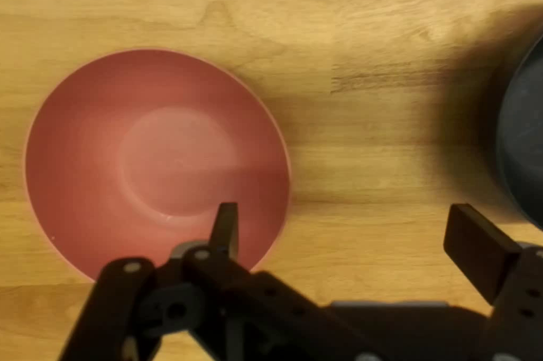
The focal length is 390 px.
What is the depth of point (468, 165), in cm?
31.6
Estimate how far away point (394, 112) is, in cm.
30.5
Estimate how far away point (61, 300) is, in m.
0.34
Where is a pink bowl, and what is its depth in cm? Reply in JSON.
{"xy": [155, 142], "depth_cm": 30.7}
